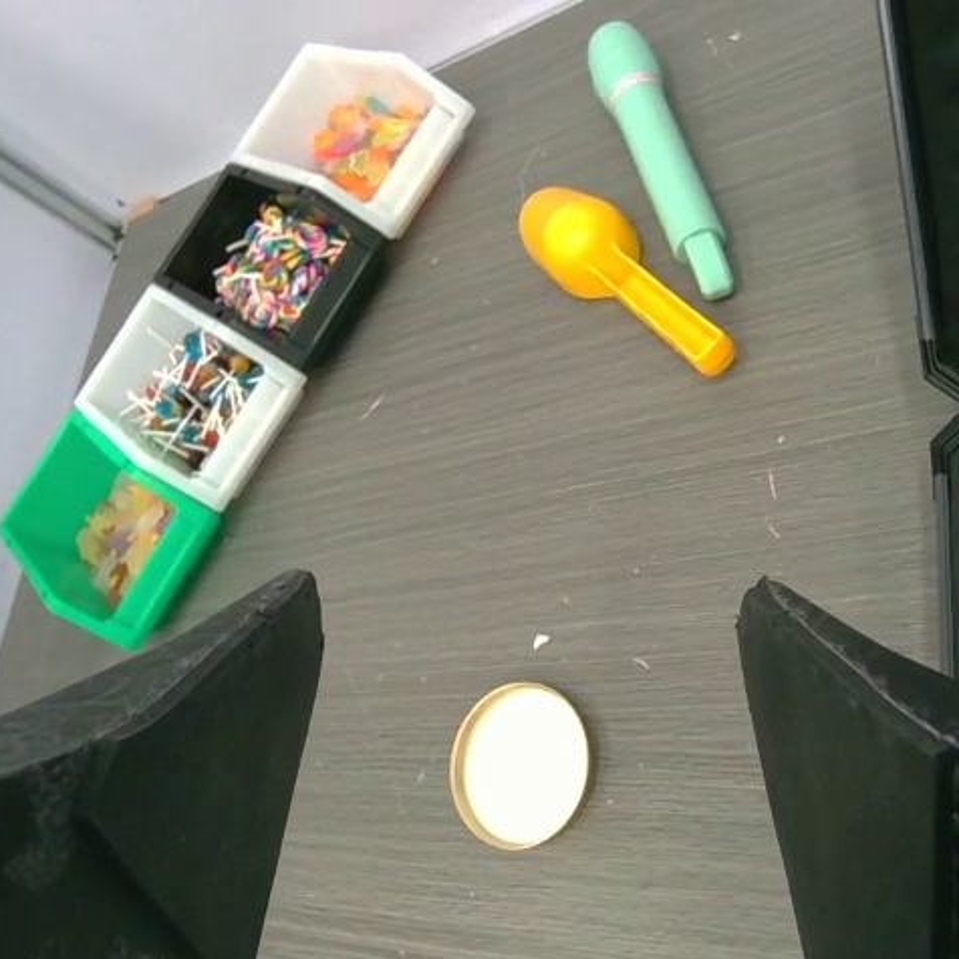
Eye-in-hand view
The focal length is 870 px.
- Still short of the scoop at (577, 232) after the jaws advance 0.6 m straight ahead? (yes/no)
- no
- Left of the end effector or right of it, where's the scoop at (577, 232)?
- right
